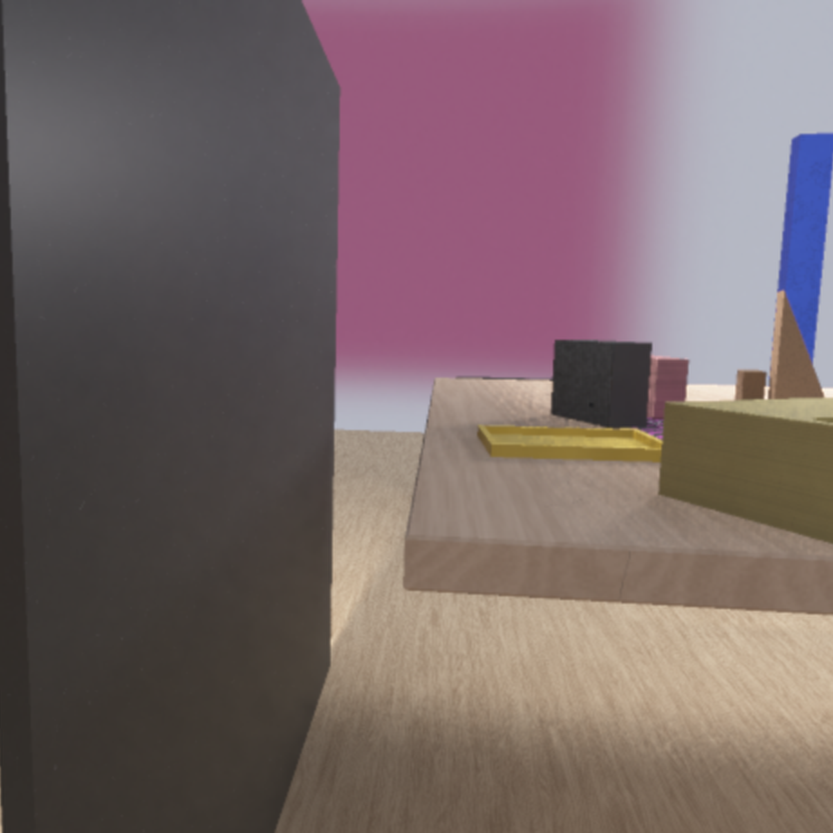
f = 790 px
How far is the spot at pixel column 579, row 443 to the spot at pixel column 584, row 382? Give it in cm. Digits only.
20
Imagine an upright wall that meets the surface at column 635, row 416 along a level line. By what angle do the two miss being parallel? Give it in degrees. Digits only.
0
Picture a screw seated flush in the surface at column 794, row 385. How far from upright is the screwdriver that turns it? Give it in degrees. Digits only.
90
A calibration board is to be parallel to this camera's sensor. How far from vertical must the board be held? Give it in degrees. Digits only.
7
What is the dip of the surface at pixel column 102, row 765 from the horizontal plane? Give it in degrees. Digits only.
90
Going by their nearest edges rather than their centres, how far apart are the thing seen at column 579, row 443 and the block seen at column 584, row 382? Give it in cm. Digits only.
9
